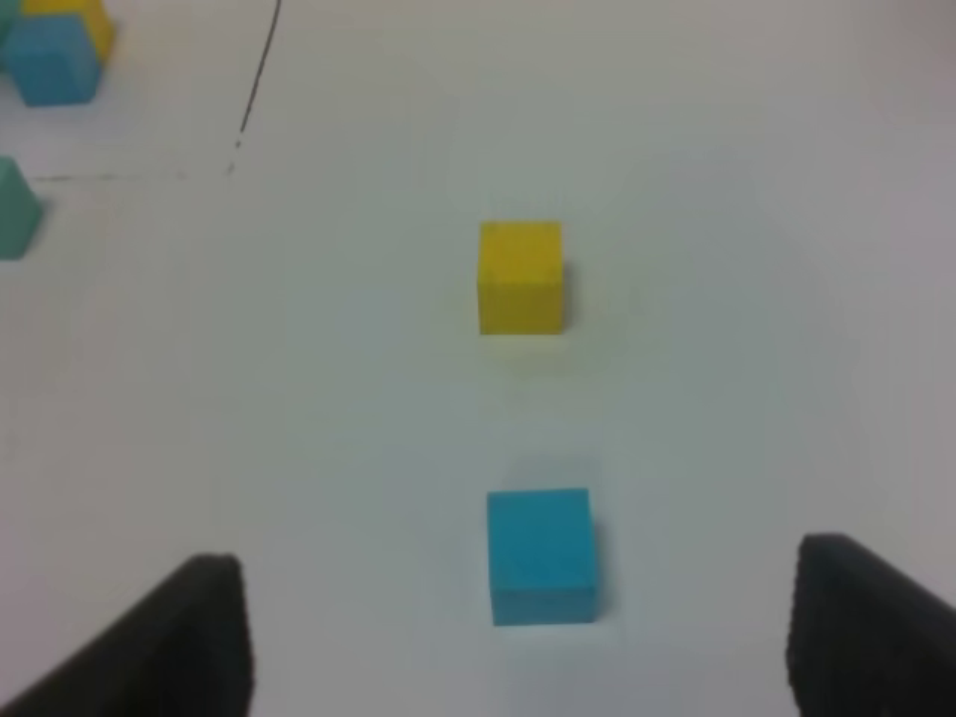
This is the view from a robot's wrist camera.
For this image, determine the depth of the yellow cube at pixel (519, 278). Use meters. Somewhere near 0.426 m.
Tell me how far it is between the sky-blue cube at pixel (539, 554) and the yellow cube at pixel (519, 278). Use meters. Straight line: 0.140 m.
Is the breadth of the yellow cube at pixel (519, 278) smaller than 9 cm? yes
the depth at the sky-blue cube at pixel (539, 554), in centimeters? Roughly 34.1 cm.
